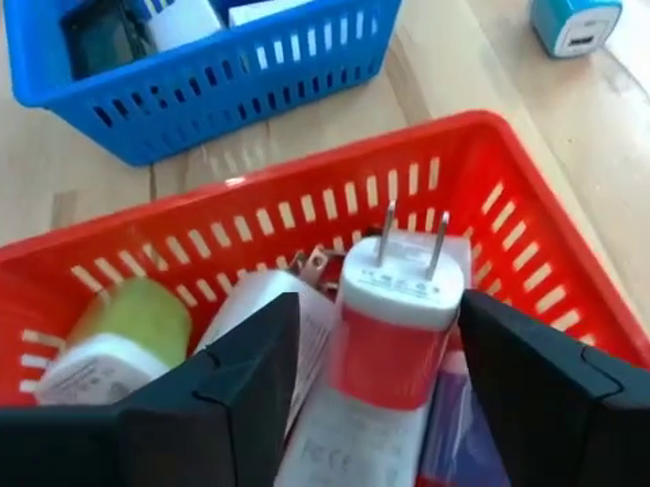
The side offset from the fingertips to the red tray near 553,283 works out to 4.7 cm right.
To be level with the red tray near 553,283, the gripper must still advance 1.5 cm.
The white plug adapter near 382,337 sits 0.7 cm from the gripper's fingertips.
